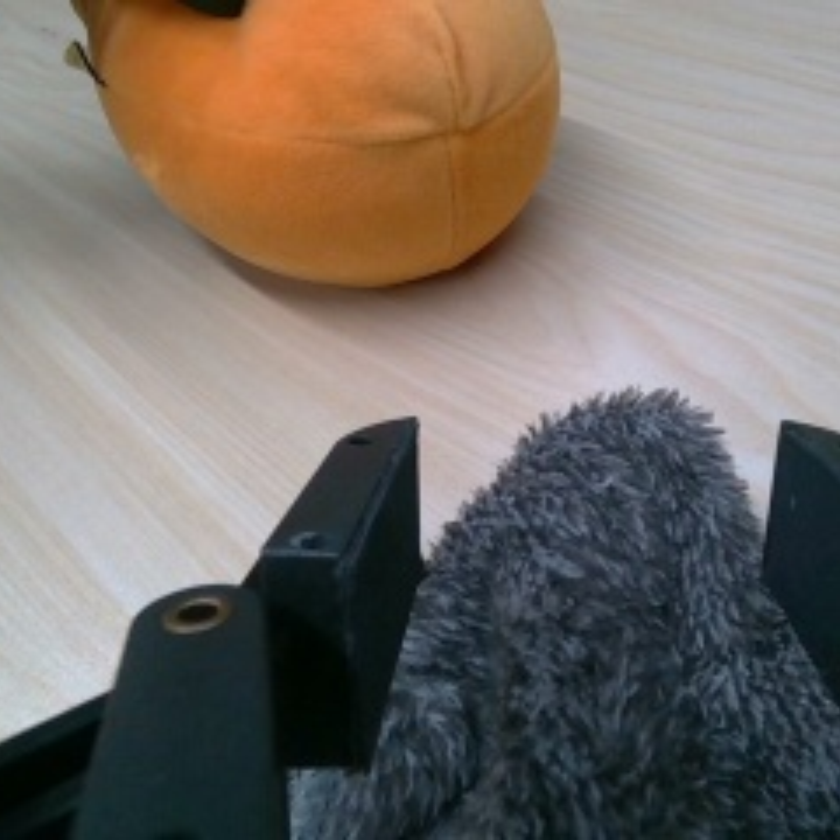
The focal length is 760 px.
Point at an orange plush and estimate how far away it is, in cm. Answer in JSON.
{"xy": [334, 127], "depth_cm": 18.4}
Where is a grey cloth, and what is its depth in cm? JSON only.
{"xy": [628, 649], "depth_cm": 11.9}
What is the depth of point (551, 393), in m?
0.209
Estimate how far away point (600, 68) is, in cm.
32.5
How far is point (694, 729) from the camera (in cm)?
11.3
